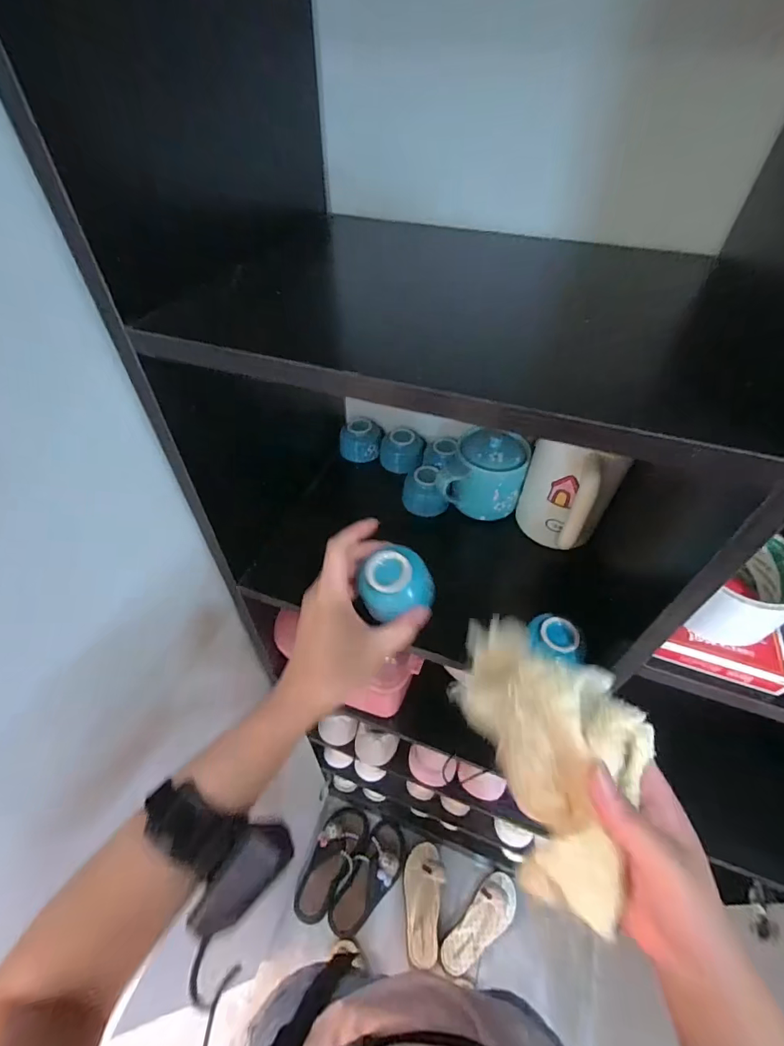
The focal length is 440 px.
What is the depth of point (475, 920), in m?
1.114
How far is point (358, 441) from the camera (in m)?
0.629
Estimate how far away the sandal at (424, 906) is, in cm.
115.1
